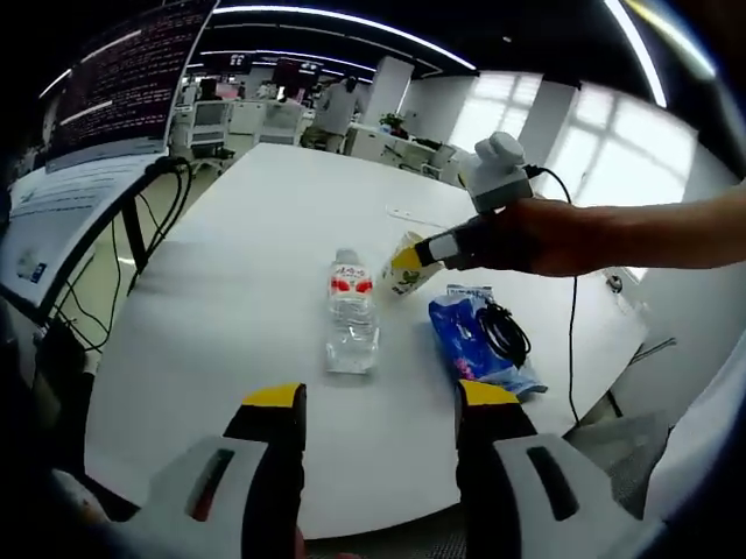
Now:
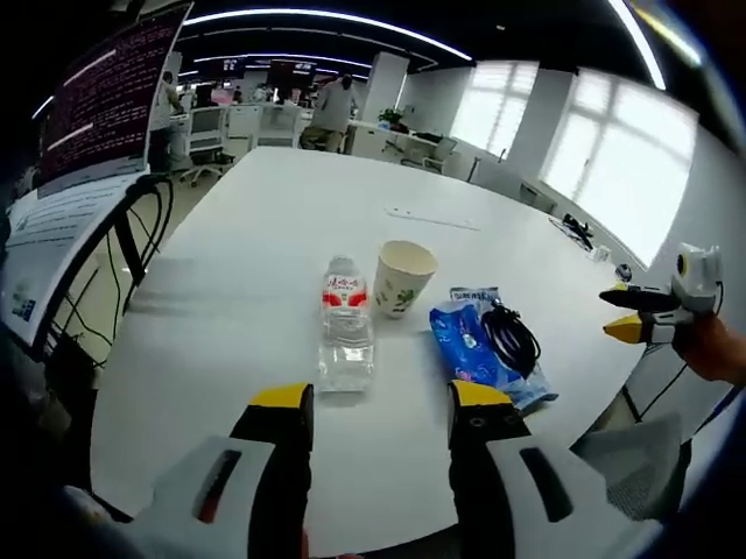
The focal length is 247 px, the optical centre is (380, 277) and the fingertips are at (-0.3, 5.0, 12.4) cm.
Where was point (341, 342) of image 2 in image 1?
[350, 323]
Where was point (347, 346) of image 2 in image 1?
[355, 328]
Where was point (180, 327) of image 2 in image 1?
[185, 308]
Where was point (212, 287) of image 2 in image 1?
[220, 271]
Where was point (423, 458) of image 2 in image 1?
[422, 439]
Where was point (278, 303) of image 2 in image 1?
[283, 289]
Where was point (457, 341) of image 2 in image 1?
[454, 332]
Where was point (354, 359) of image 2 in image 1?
[361, 341]
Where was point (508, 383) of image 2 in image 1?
[500, 372]
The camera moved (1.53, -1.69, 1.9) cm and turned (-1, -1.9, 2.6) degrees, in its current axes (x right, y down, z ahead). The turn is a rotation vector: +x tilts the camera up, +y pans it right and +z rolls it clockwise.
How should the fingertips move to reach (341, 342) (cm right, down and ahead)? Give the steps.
Same point in image 1: (350, 323)
Lens distortion: small
With the camera's turn undone = (350, 323) rotated by (1, 1.9, -2.6) degrees = (360, 320)
Disparity in y = 320 - 342 = -22 px
Pixels from centre = 320 - 277 = 43 px
Depth = (focal length * move down - pixels from centre * move ahead) / disparity = (247 * (-1.69) - 43 * 1.9) / (-22) = (-417.43 - 81.7) / (-22) = -499.13 / (-22) = 22.7 cm
Right of the camera ≈ -3.7 cm
Down from the camera ≈ 6.2 cm
Offset = (right, down, depth) - fingertips = (-3.7, 6.2, 22.7) - (-0.3, 5.0, 12.4) = (-3.4, 1.2, 10.3) cm
Is that point where the fingertips would close? no
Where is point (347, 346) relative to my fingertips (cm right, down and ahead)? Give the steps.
Same point in image 1: (355, 328)
Lens distortion: small
With the camera's turn undone = (355, 328) rotated by (1, 1.9, -2.6) degrees = (366, 324)
Disparity in y = 324 - 346 = -22 px
Pixels from centre = 324 - 277 = 47 px
Depth = (focal length * move down - pixels from centre * move ahead) / disparity = (247 * (-1.69) - 47 * 1.9) / (-22) = (-417.43 - 89.3) / (-22) = -506.73 / (-22) = 23.0 cm
Right of the camera ≈ -3.2 cm
Down from the camera ≈ 6.7 cm
Offset = (right, down, depth) - fingertips = (-3.2, 6.7, 23.0) - (-0.3, 5.0, 12.4) = (-2.9, 1.7, 10.6) cm
Is that point where the fingertips would close? no
